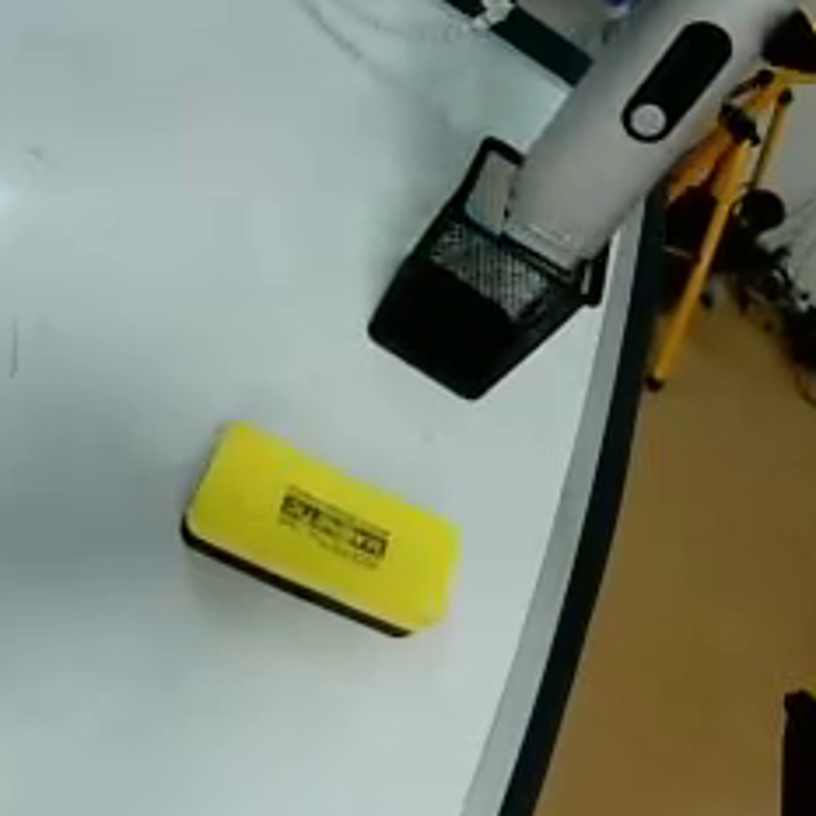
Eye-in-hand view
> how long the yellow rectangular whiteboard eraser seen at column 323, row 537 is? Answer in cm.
It's 10.6 cm long.
